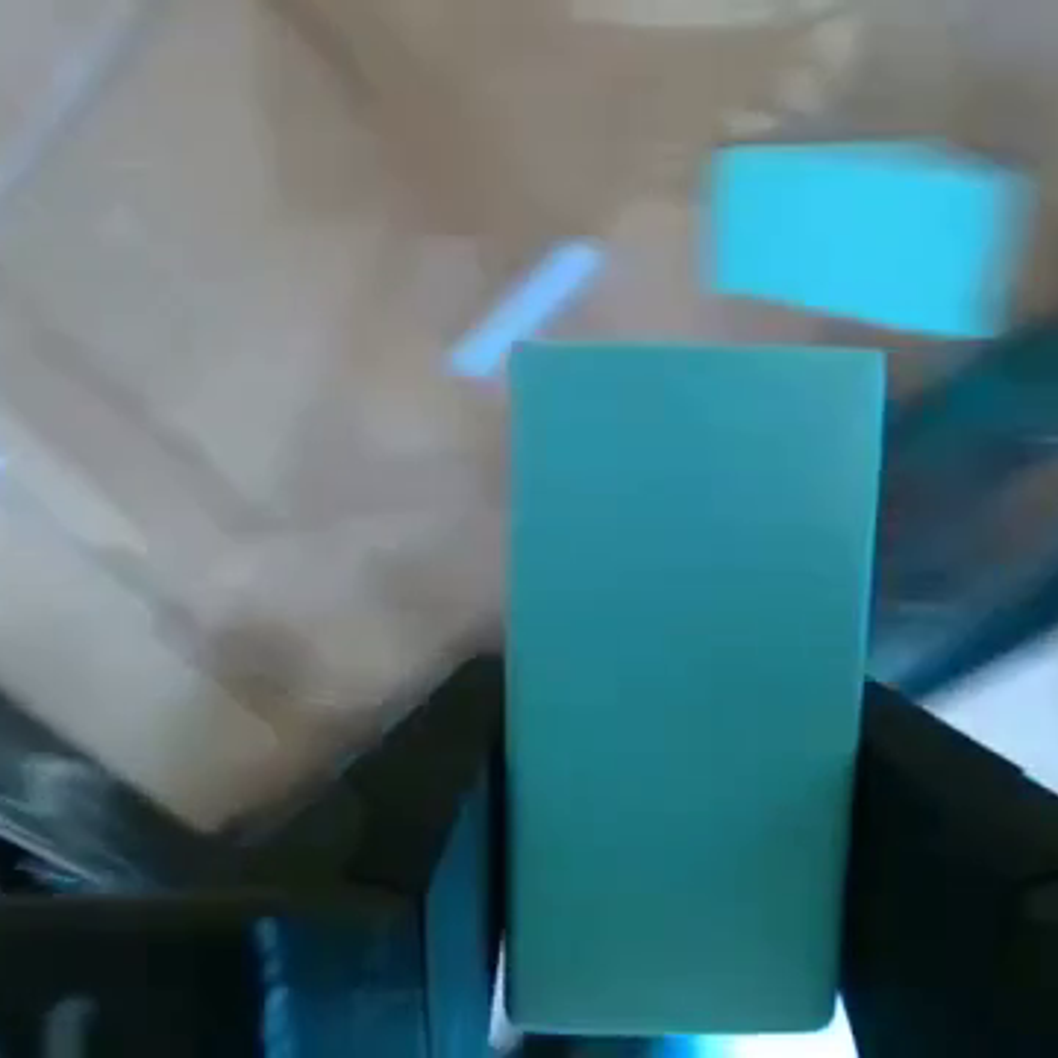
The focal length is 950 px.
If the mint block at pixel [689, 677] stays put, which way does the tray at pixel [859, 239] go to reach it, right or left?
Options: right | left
left
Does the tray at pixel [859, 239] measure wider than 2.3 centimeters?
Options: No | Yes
Yes
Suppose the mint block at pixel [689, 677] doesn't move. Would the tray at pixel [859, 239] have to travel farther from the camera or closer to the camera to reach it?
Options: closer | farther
closer
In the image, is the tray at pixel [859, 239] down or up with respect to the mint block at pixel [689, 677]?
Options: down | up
up
